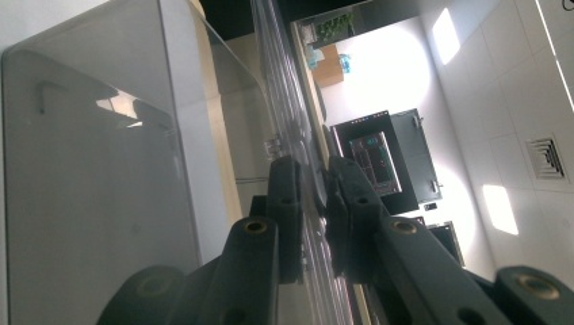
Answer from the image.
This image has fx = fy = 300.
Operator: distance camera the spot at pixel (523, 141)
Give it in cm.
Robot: It's about 282.1 centimetres away.
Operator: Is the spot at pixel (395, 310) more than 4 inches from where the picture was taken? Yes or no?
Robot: No.
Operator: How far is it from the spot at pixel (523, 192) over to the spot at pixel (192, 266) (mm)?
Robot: My estimate is 3752 millimetres.
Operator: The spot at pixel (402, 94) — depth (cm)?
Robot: Roughly 403.3 centimetres from the viewpoint.
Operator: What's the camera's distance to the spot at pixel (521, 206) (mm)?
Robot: It's roughly 3093 millimetres from the lens.
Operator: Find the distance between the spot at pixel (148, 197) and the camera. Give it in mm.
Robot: Its depth is about 238 millimetres.
